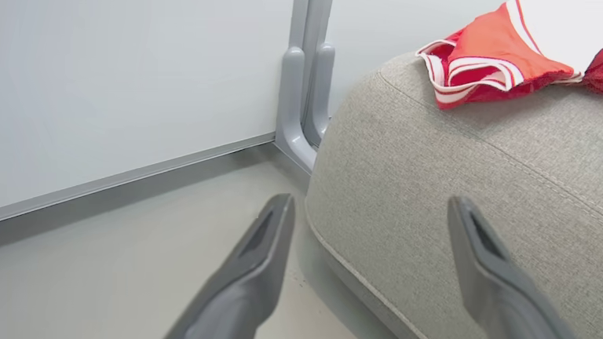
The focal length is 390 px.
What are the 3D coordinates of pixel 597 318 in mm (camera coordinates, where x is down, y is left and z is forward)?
(113, -225, 246)

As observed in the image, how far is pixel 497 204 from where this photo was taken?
0.994 ft

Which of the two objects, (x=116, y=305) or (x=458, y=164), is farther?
(x=116, y=305)

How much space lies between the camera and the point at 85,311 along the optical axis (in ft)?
1.675

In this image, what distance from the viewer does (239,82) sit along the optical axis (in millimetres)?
657

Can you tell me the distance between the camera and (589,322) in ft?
0.822

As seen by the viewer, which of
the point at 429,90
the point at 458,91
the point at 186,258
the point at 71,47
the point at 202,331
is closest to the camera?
the point at 202,331

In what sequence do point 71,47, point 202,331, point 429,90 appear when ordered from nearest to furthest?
point 202,331, point 429,90, point 71,47

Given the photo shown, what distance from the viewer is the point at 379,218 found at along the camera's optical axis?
1.298ft

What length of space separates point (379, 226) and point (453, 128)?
12.7cm

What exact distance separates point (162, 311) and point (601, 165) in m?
0.535

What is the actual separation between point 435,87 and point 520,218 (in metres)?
0.141

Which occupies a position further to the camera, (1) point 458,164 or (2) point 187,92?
(2) point 187,92

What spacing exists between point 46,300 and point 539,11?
2.231ft

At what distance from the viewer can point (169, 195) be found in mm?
707

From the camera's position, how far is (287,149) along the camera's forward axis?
2.364 feet

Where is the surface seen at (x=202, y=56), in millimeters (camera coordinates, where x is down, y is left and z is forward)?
(-161, 138, 593)

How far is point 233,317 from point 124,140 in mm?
571

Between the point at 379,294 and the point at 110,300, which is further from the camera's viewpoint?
the point at 110,300

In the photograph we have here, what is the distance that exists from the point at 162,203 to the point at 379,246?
1.408 feet

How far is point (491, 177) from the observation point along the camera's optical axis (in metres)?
0.311

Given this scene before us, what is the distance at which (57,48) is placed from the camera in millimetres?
483

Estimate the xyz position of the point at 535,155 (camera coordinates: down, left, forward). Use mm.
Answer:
(-13, -199, 302)
